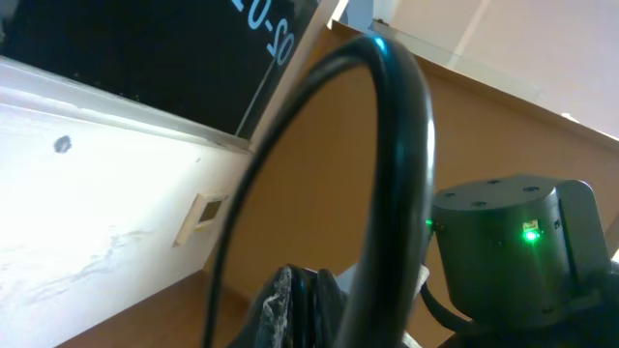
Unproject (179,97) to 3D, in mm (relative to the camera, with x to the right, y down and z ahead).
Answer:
(-228, -136, 547)

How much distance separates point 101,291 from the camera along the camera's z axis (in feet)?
1.72

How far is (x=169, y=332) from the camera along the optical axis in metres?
0.63

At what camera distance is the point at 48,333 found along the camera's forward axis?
457 millimetres

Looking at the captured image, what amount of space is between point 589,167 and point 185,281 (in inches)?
40.35

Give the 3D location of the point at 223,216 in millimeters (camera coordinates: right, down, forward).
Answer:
(-233, 111, 849)

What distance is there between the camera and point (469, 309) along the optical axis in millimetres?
157

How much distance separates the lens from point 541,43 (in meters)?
1.92

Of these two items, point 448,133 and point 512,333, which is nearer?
point 512,333

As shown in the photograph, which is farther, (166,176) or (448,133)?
(448,133)

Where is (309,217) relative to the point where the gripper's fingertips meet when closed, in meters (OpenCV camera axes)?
(-0.002, 0.087, 0.785)

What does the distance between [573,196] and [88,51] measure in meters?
0.46

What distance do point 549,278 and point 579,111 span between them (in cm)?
237.9

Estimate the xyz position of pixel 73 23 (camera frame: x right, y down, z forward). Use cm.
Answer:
(-25.4, -16.2, 33.3)

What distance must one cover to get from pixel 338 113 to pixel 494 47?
1.65 meters

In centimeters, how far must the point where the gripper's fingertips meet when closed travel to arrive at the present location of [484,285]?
10.2

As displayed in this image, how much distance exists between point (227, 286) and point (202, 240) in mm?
191

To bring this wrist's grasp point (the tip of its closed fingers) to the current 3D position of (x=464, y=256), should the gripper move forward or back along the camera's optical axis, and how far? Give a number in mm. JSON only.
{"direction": "forward", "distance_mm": 56}

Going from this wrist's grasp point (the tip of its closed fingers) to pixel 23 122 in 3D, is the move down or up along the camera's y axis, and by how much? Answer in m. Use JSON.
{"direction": "up", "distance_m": 0.083}

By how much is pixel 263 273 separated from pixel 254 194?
0.745 ft

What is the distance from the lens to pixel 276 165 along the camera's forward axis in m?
0.91

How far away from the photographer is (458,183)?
789mm

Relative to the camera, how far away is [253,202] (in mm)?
918

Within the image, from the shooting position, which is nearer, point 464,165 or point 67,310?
point 67,310

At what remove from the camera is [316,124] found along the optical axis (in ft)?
2.90

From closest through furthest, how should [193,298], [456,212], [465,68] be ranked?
[456,212] < [193,298] < [465,68]

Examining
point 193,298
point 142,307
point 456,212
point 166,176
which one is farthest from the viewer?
point 193,298
